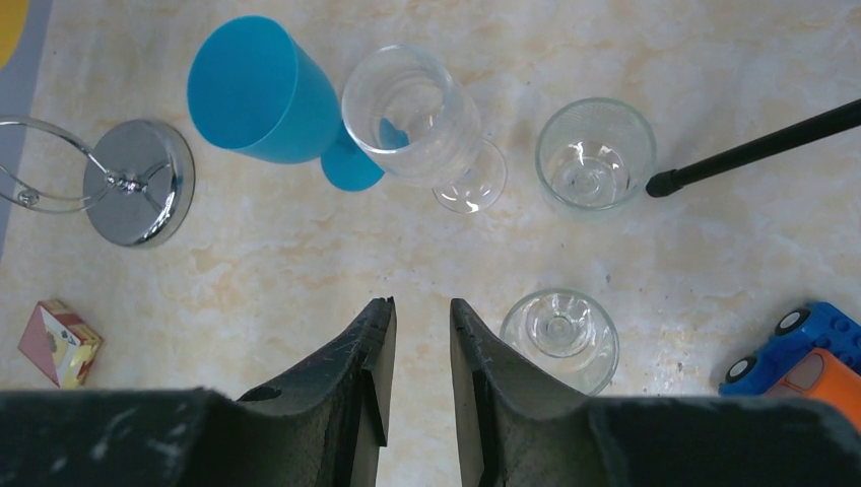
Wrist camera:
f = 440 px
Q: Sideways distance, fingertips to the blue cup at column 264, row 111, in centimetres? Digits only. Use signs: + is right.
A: -11.7
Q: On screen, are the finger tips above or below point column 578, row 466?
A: above
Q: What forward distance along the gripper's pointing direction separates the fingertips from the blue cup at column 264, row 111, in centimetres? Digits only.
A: 20.1
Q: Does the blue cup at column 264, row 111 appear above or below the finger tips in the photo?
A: above
